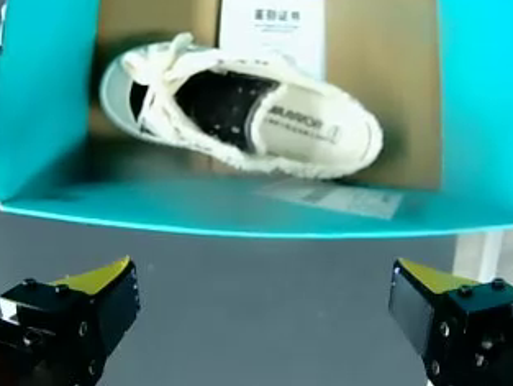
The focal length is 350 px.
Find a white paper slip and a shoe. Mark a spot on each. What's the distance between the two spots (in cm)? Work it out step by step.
White paper slip: pixel (263, 22), depth ≈ 34.4 cm
Shoe: pixel (256, 115), depth ≈ 25.6 cm
Gap across the image ≈ 10.6 cm
Depth gap = 34.4 − 25.6 = 8.8 cm
Straight-line distance = √(gap across the image² + depth gap²) = √(10.6² + 8.8²) = 13.8 cm
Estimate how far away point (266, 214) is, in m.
0.218
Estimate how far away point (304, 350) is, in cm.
35.2
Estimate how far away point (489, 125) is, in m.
0.262
